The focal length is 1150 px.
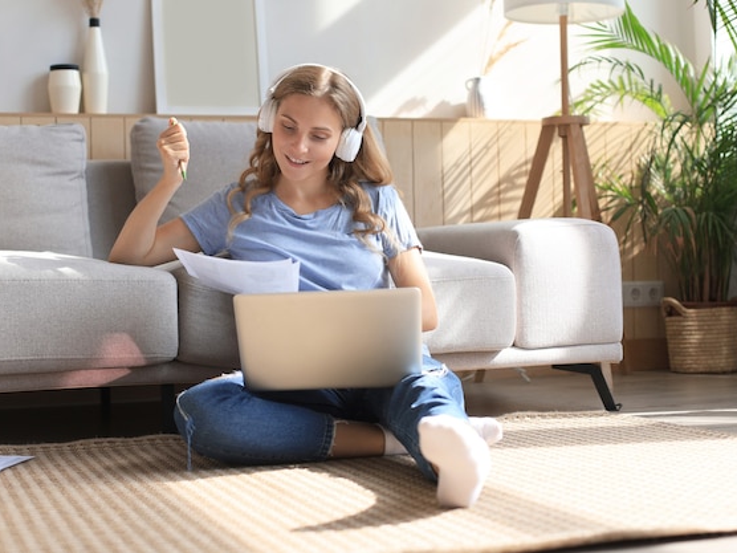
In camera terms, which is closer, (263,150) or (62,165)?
(263,150)

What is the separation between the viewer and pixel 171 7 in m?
3.68

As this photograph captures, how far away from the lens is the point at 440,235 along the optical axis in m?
3.14

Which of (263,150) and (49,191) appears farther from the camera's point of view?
(49,191)

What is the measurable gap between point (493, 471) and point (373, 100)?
2181 millimetres

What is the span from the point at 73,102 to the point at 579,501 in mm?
2313

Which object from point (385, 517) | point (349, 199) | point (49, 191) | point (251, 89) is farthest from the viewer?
point (251, 89)

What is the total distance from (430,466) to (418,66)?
242cm

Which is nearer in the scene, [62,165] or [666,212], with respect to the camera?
[62,165]

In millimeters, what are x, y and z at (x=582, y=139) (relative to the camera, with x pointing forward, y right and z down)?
(3653, 680, -434)

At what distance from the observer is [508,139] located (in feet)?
13.1

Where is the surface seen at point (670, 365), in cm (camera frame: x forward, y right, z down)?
(408, 107, 32)

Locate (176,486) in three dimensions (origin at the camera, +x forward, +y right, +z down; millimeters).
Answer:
(1910, -317, 346)

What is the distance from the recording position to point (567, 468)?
1994 millimetres

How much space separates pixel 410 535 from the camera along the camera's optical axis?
1495 millimetres

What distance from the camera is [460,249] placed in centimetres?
303

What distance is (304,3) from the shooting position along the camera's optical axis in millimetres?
3862

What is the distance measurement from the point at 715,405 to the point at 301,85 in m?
1.53

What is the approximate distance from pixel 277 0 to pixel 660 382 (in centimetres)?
177

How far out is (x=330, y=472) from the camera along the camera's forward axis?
1996mm

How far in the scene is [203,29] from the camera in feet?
12.2

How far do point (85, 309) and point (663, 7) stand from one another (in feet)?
9.32

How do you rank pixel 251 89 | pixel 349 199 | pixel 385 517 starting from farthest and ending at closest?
pixel 251 89, pixel 349 199, pixel 385 517
